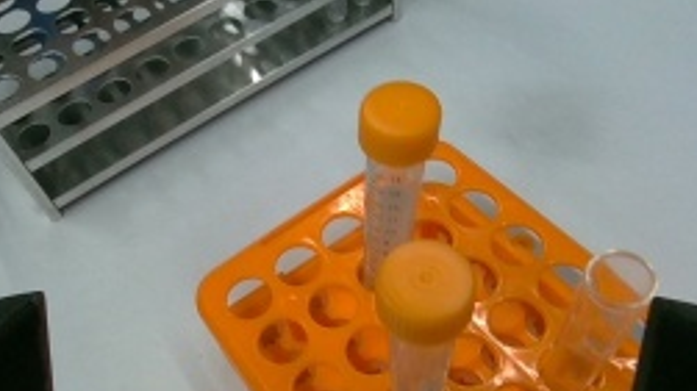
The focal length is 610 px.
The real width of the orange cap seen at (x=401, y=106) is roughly 2.0 centimeters.
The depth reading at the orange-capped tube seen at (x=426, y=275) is 12.5 centimeters.
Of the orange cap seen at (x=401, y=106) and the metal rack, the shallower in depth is the orange cap.
